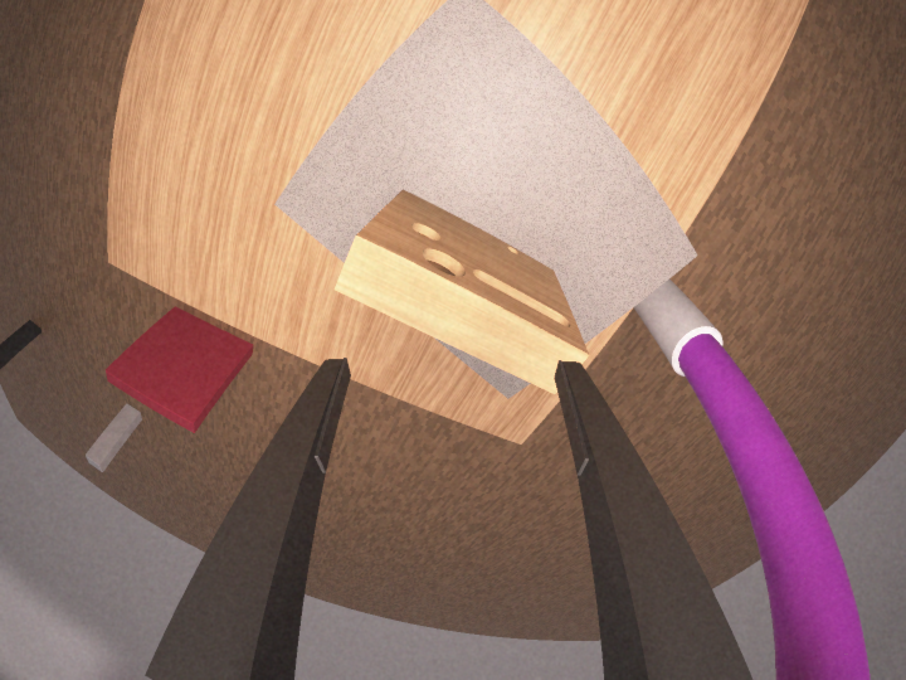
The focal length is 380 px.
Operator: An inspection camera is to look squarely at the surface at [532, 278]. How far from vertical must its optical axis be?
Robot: 90°
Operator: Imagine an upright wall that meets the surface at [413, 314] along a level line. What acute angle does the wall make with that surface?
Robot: 90°
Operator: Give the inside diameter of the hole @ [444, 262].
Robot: 4 cm
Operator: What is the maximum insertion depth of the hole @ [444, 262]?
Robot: 1 cm
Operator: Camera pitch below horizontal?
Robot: 57°
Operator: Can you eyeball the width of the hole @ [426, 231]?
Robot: 3 cm
